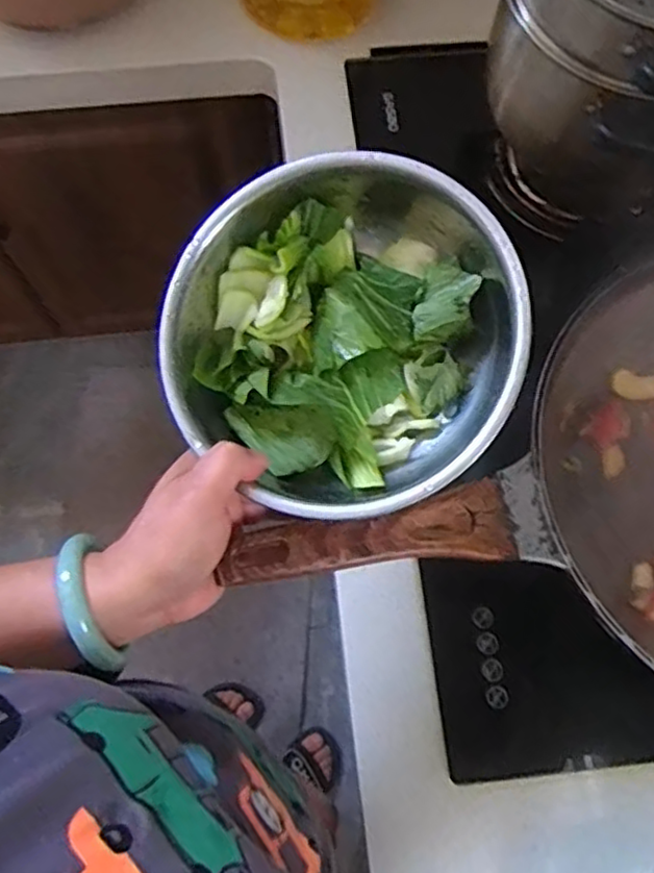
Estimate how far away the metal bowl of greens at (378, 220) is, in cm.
39.0
